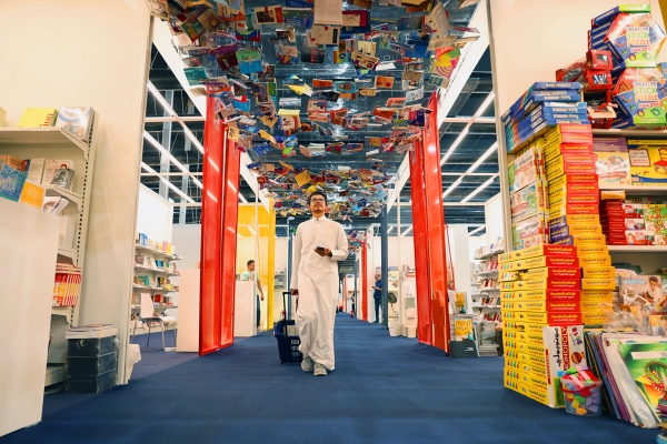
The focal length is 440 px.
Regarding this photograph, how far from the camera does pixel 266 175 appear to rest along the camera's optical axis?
9016mm

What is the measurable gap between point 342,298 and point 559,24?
3028 centimetres

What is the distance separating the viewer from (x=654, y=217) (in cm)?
305

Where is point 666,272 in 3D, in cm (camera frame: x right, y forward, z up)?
(235, 312, -36)

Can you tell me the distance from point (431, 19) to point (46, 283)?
3560 millimetres

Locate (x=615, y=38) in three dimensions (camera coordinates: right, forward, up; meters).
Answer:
(2.06, 3.23, 1.35)

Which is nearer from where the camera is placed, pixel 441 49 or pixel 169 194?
pixel 441 49

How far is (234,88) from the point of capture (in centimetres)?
524

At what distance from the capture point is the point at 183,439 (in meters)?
1.92

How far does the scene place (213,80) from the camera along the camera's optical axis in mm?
4805

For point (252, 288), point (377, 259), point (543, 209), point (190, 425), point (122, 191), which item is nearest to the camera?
point (190, 425)

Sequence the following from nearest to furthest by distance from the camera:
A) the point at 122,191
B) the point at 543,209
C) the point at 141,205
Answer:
the point at 543,209
the point at 122,191
the point at 141,205

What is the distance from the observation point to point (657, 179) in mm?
3088

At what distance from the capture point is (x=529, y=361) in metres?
2.74

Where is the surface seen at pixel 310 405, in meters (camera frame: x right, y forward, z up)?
(-0.13, 2.58, -1.07)

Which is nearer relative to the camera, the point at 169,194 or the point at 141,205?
the point at 141,205

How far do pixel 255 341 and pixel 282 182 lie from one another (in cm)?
352

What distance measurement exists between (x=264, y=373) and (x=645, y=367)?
2.81m

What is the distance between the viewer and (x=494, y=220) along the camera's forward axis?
11.4m

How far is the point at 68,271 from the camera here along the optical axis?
3.21m

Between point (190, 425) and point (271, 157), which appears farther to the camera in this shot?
point (271, 157)

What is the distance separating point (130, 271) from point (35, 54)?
85.3 inches

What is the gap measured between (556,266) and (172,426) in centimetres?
225
